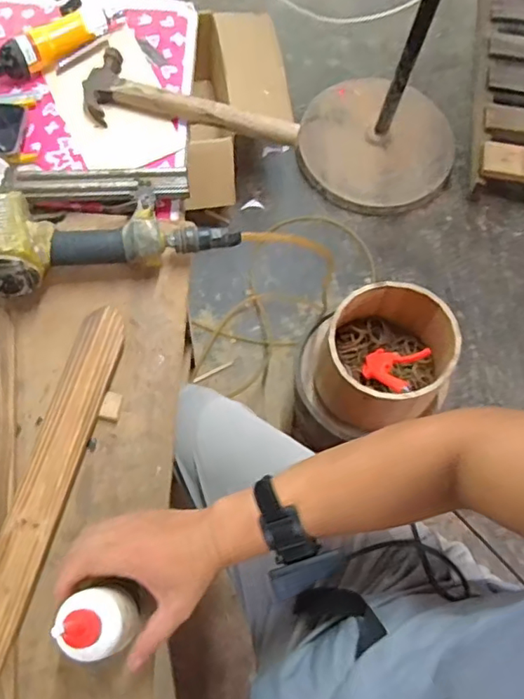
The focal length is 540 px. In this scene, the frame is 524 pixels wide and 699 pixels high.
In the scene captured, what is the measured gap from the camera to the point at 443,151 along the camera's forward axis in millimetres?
1440

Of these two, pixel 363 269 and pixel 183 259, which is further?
pixel 363 269

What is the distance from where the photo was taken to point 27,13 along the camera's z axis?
0.758 meters

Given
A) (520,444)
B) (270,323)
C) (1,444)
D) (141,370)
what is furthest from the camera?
(270,323)

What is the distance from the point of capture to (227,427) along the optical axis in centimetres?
60.5

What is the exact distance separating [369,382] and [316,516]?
1.771ft

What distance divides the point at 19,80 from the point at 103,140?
0.418ft

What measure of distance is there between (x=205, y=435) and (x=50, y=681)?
0.288m

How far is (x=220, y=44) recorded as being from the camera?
1304 millimetres

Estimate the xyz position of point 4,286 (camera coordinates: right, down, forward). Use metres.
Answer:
(-0.269, -0.061, 0.560)

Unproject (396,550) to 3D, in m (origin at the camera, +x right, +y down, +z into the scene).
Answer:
(0.134, 0.204, 0.528)

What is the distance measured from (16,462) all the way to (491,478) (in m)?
0.438

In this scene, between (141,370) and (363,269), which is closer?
(141,370)

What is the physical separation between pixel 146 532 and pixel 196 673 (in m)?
0.689

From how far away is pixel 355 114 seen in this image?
4.819ft

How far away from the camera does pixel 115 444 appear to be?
546mm

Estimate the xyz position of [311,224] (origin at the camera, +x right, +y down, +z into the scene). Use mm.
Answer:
(114, -287, 1392)

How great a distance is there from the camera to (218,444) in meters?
0.592

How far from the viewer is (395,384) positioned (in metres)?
0.913

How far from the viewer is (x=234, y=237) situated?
2.029ft

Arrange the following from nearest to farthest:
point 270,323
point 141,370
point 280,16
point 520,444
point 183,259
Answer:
point 520,444 < point 141,370 < point 183,259 < point 270,323 < point 280,16

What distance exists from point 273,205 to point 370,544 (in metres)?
1.031

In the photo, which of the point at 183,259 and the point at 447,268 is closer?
the point at 183,259
